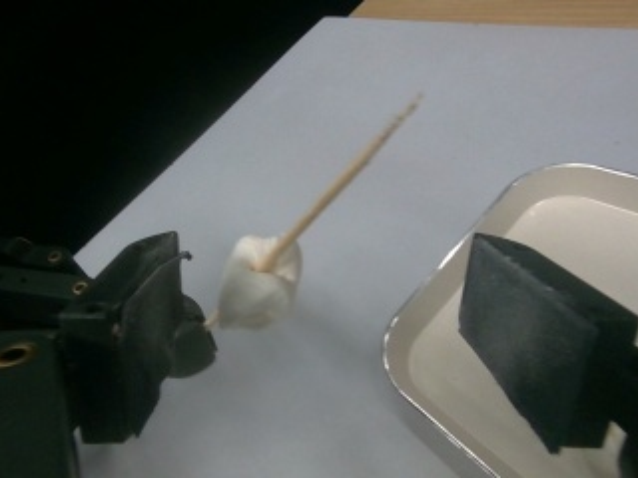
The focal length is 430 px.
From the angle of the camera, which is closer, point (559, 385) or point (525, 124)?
point (559, 385)

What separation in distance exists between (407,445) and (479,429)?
1.29 inches

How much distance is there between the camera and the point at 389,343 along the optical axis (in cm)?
21.9

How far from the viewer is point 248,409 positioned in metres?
0.249

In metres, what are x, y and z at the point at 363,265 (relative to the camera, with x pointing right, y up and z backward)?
(0.027, -0.017, -0.277)

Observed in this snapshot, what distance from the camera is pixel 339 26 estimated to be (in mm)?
483

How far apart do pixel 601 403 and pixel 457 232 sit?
7.70 inches

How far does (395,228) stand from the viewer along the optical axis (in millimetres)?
283

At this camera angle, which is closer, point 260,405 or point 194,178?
point 260,405

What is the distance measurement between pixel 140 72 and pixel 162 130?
101mm

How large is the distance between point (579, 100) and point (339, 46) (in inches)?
9.86

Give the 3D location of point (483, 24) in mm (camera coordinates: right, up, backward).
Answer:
(136, 179, -373)

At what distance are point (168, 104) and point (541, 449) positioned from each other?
2.381 feet

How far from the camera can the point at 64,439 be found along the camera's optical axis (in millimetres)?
49

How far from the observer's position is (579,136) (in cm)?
26.9

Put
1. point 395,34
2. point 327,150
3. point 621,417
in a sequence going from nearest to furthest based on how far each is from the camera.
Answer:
point 621,417
point 327,150
point 395,34

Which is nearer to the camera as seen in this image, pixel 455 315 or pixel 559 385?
pixel 559 385

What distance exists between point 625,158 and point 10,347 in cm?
28.7

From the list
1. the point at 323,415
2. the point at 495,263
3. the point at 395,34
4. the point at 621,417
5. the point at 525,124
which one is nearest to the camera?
the point at 621,417

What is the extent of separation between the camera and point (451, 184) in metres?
0.286

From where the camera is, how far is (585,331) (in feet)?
0.233

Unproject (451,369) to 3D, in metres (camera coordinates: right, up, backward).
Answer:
(0.063, -0.063, -0.216)

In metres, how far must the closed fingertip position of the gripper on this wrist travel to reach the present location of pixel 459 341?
0.139

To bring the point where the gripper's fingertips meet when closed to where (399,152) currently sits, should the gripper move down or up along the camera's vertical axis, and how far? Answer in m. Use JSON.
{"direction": "up", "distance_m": 0.070}

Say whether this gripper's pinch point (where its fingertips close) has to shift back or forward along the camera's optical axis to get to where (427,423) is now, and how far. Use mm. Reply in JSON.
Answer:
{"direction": "forward", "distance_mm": 95}

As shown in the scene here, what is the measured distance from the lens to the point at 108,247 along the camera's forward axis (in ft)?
1.371

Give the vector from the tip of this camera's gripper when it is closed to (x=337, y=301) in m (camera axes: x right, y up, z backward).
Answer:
(0.013, -0.032, -0.156)
